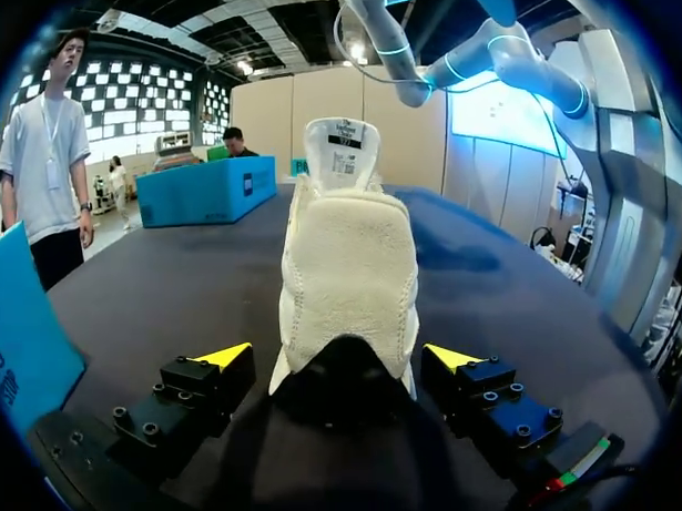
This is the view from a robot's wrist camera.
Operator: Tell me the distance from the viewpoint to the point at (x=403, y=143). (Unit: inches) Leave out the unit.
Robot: 77.8
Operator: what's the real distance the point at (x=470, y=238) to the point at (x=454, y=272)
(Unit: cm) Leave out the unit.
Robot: 17.2
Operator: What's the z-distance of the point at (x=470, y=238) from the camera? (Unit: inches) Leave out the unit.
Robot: 16.2
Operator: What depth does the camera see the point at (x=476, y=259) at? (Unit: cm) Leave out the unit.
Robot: 32.2
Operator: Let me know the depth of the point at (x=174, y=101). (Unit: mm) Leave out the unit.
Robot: 4585
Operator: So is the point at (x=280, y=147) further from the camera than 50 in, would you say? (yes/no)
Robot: Yes.
